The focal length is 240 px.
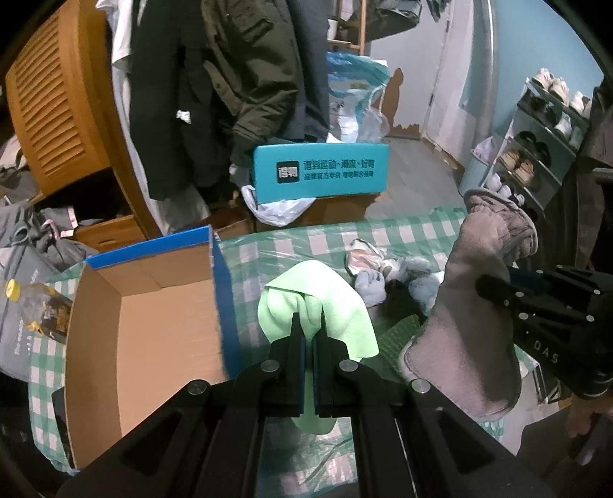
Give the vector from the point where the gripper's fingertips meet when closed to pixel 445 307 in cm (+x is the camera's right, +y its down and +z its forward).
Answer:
(10.7, 0.3, 2.2)

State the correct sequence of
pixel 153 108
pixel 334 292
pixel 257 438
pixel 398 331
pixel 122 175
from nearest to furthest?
pixel 257 438, pixel 334 292, pixel 398 331, pixel 153 108, pixel 122 175

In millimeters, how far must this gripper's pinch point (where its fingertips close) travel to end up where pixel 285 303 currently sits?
14

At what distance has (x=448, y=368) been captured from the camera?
0.123 m

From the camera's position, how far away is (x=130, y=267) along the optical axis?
28.0cm

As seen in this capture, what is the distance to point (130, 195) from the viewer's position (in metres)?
0.598

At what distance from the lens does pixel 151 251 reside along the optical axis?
269 mm

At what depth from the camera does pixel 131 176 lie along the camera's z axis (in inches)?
22.62

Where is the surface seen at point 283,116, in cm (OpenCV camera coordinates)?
(-4.8, -30.8, 44.2)

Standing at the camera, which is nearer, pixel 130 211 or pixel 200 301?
pixel 200 301

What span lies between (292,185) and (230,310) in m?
0.345

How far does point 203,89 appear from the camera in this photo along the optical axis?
389 millimetres

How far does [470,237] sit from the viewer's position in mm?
159

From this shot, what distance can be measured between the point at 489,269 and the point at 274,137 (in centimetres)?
51.7

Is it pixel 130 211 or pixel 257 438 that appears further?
pixel 130 211

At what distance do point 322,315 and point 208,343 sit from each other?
0.804 feet

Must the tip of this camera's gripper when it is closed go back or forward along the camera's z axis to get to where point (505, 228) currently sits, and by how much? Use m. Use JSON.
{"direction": "forward", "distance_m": 0.024}

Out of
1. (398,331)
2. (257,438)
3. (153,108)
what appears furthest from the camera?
(153,108)

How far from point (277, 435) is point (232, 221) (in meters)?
0.652

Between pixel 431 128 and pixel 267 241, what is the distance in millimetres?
1841

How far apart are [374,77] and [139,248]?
587 mm

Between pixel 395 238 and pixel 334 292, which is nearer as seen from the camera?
pixel 334 292

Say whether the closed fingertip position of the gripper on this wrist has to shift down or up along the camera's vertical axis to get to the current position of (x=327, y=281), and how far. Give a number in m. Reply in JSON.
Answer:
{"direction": "up", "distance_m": 0.022}

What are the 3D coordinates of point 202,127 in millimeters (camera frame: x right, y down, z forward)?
(-237, -303, 447)

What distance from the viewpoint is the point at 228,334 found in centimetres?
22.7

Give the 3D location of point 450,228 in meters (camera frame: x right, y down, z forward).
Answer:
(0.325, -0.067, 0.451)

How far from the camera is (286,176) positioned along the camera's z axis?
0.513 m
